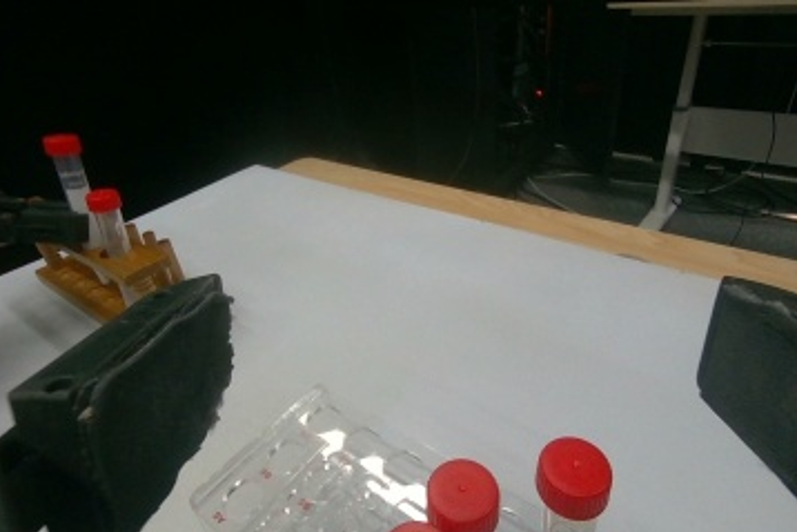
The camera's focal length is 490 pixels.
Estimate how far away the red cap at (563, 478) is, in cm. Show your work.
Actual span ≈ 2.0 cm
Edge pixels: (537, 478), (611, 478)
Apparent span = 611 − 537 = 74 px
Depth = focal length × actual span ÷ apparent span = 490 × 2.0 ÷ 74 = 13.2 cm
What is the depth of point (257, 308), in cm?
43.3
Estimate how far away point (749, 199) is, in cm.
175.0
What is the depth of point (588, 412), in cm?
30.7
